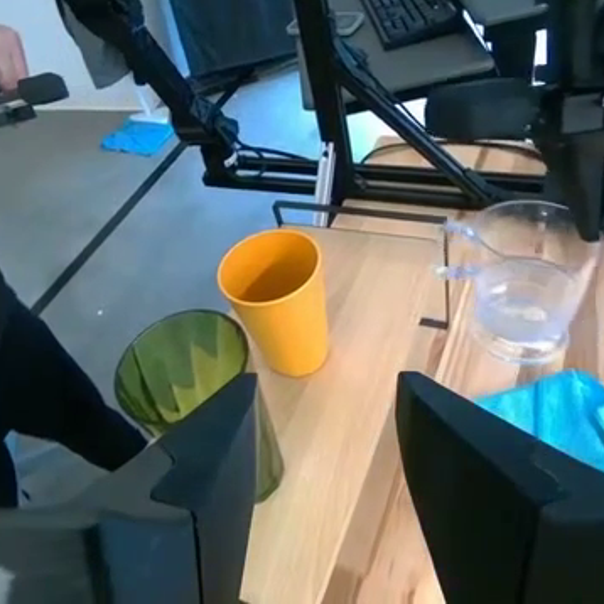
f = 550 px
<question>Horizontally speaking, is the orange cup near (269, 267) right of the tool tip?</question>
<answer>nope</answer>
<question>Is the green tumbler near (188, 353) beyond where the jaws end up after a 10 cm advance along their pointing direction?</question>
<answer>yep</answer>
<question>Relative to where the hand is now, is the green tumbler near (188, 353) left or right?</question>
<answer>left</answer>
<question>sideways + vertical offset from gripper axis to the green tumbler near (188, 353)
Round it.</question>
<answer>8 cm left, 11 cm down</answer>
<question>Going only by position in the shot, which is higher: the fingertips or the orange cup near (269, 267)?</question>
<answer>the orange cup near (269, 267)</answer>
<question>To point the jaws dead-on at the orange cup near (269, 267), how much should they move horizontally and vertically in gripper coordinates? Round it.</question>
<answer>2 cm left, 8 cm down</answer>
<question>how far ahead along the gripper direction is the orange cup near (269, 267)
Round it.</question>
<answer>37 cm</answer>
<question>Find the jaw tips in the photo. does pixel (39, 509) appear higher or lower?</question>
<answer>lower</answer>
